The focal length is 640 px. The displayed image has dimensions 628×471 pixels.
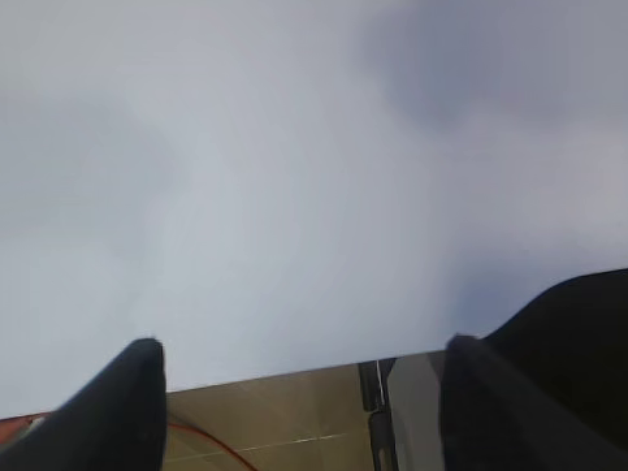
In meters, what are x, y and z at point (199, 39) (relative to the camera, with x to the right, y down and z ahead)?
(-0.052, -0.089, 0.287)

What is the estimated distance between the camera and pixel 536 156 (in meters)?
0.292

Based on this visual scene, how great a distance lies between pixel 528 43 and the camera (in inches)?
11.22

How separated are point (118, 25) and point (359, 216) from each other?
14.0cm

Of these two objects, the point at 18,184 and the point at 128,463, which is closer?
the point at 128,463

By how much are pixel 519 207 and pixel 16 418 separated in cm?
26.3

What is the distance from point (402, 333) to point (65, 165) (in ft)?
0.579

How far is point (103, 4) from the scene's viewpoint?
0.936 ft

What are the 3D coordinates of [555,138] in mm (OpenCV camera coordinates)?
(108, -44, 291)

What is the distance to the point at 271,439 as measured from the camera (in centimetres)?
114.7

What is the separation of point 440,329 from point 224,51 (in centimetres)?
16.3

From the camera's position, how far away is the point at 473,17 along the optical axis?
28.4 cm

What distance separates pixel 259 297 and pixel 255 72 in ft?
0.343

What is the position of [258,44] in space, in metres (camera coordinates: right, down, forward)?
(-0.025, -0.086, 0.287)

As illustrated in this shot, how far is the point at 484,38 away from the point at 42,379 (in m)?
0.261

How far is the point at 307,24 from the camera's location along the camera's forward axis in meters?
0.285

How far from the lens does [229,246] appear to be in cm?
30.0

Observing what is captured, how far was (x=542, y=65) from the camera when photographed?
0.939 feet

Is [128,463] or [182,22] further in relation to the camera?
[182,22]

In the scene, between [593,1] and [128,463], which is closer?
[128,463]

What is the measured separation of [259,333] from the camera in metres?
0.305
